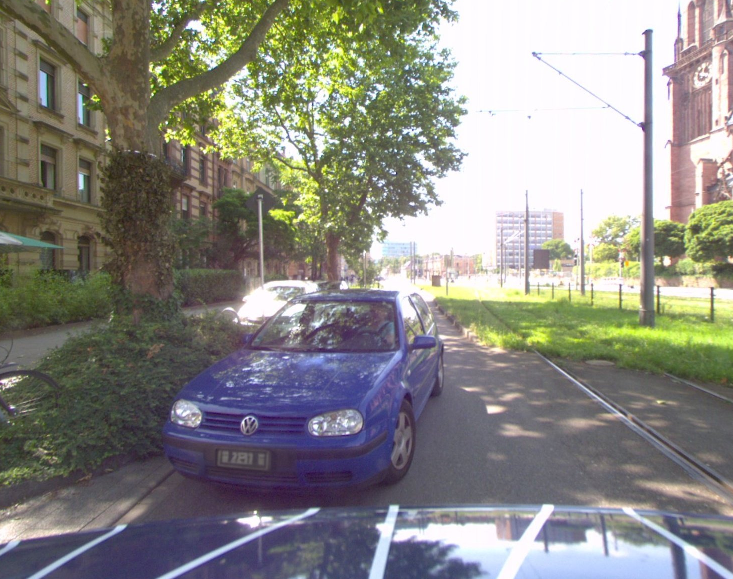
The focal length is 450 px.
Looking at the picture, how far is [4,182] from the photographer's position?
1716cm

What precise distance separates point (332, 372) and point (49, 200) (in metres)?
20.6

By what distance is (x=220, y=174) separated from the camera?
40.7 m

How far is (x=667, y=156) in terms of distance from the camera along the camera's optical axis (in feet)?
214

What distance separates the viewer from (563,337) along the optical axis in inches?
418

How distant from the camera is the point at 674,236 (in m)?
47.7

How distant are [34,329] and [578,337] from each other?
46.0 ft

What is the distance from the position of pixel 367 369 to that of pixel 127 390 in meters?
2.64

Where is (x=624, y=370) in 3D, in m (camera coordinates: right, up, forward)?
(4.26, -1.32, 7.23)

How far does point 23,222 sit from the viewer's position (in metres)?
19.3

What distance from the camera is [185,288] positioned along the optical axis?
20250mm

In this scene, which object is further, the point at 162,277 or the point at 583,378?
the point at 583,378

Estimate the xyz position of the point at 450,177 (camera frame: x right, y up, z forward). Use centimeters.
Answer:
(488, 637, 2556)

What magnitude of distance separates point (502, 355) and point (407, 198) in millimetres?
16208

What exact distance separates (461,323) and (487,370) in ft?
18.8

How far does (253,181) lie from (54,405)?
152 ft

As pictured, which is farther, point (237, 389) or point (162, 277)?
point (162, 277)

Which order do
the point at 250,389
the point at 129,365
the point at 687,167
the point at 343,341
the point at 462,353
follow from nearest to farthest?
the point at 250,389 < the point at 129,365 < the point at 343,341 < the point at 462,353 < the point at 687,167

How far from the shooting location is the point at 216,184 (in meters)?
39.2

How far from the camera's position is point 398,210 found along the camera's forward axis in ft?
70.9

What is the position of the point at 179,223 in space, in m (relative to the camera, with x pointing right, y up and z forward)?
(-10.60, 3.80, 26.78)

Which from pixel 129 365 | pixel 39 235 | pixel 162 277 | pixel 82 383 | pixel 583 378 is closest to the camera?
pixel 82 383

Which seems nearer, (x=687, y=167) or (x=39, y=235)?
(x=39, y=235)
